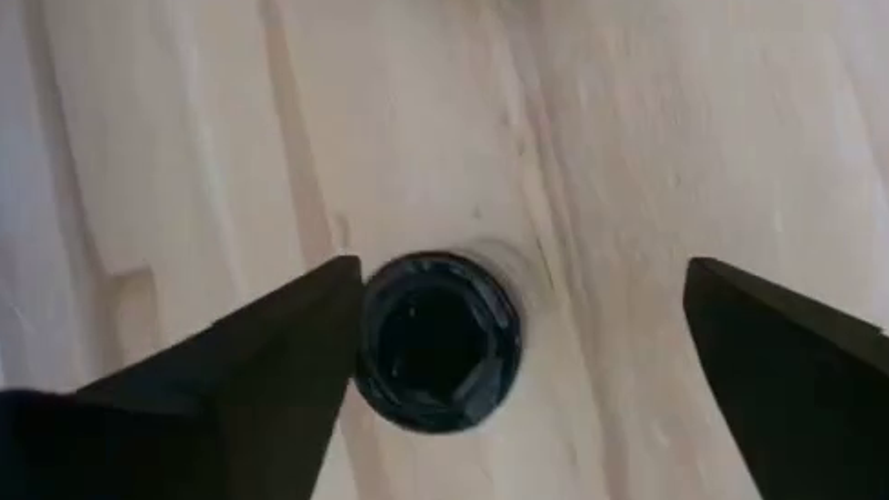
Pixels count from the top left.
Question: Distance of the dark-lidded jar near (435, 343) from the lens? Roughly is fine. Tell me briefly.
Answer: The dark-lidded jar near (435, 343) sits about 144 mm away.

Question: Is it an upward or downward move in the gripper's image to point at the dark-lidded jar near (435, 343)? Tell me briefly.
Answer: I'd say down.

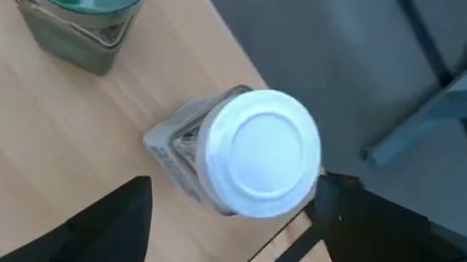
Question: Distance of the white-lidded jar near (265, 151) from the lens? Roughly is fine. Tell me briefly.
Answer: The white-lidded jar near (265, 151) sits about 125 mm away.

